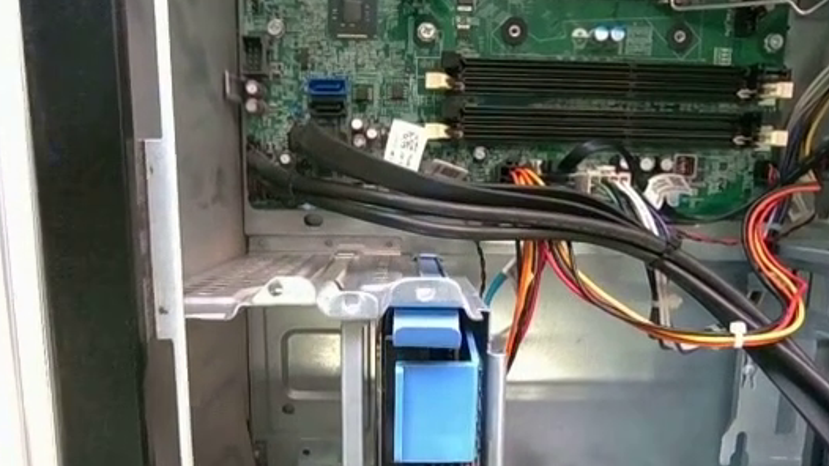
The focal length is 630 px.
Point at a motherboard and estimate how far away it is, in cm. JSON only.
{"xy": [498, 40], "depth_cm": 27.7}
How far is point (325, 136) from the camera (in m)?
0.222
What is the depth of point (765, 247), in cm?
26.0
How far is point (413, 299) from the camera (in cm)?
15.3
